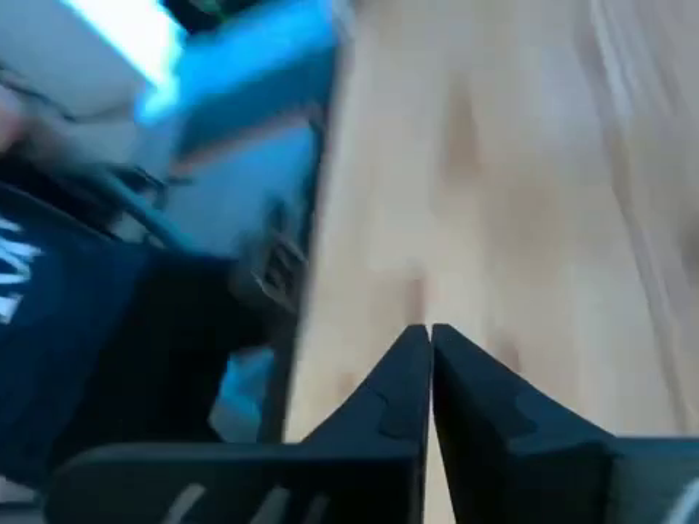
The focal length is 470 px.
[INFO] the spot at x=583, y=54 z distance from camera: 31 centimetres
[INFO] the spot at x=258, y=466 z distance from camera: 4 centimetres
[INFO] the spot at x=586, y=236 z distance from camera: 26 centimetres
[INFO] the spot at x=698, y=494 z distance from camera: 3 centimetres
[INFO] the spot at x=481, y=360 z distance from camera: 8 centimetres
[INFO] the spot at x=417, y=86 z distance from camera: 38 centimetres
